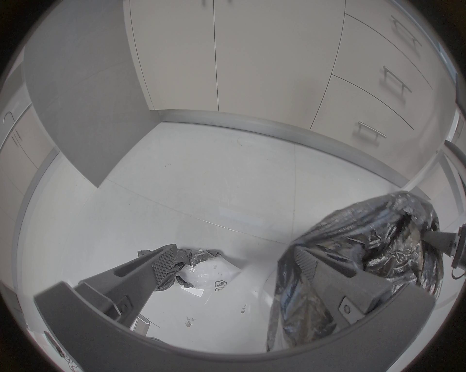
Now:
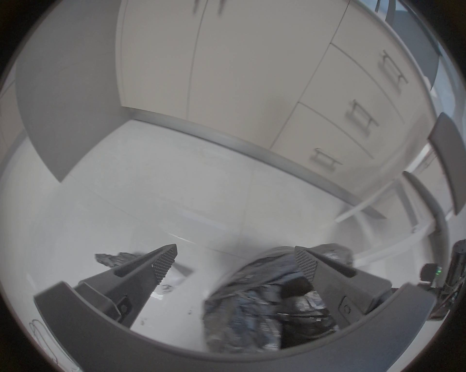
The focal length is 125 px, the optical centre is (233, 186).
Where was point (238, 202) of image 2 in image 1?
[285, 188]
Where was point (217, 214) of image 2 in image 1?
[266, 201]
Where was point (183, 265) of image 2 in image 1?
[234, 258]
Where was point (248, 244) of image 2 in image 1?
[301, 232]
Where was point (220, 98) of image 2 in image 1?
[251, 82]
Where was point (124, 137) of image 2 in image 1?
[158, 138]
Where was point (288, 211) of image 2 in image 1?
[337, 194]
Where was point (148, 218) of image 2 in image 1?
[193, 211]
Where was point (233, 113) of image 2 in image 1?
[266, 95]
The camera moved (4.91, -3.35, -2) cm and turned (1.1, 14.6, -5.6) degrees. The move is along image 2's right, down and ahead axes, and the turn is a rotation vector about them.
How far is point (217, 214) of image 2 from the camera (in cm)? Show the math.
Match in image 1: (266, 201)
Lens distortion: small
With the camera's turn undone = (266, 201) rotated by (-1.1, -14.6, 5.6) degrees = (232, 204)
Parallax in x = 232 - 217 = 15 px
Pixels from centre = 232 - 233 = -1 px
Depth = (focal length · move right - pixels from centre · move ahead) / parallax = (125 · 4.91 - (-1) · (-2)) / 15 = (613.75 - 2) / 15 = 611.75 / 15 = 40.8 cm
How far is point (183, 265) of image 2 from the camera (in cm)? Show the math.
Match in image 1: (234, 258)
Lens distortion: too large to triangulate
Estimated depth ≈ 29.0 cm
